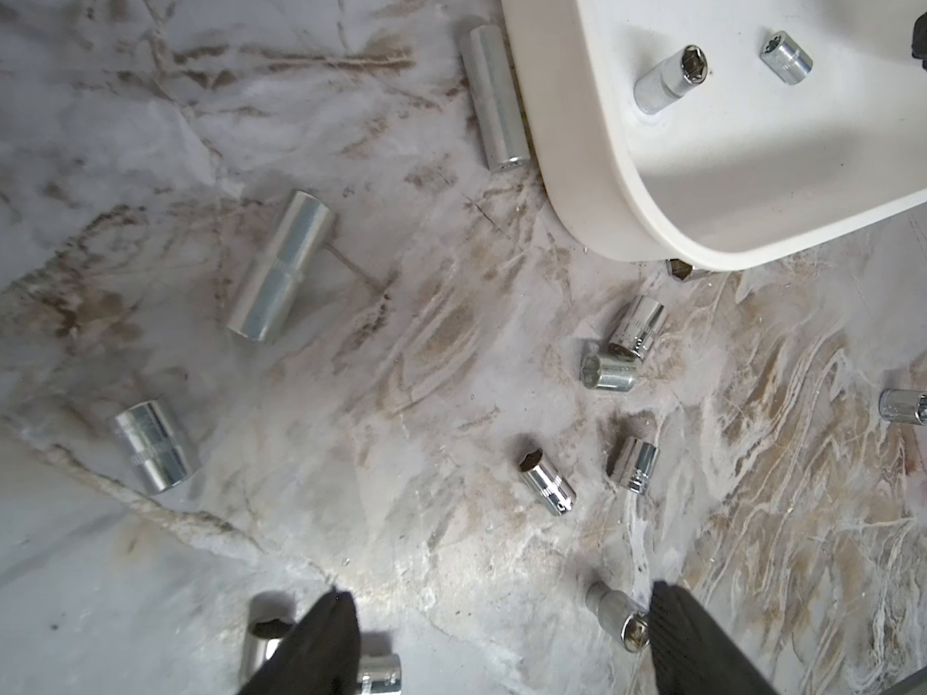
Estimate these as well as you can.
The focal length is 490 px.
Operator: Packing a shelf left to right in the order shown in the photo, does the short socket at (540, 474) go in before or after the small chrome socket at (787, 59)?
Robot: before
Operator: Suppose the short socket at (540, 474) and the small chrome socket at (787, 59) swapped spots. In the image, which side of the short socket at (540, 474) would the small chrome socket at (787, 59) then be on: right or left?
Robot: left
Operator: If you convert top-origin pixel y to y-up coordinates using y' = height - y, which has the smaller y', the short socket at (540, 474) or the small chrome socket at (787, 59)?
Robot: the short socket
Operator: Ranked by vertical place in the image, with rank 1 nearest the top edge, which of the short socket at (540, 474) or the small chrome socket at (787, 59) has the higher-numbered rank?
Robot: the short socket
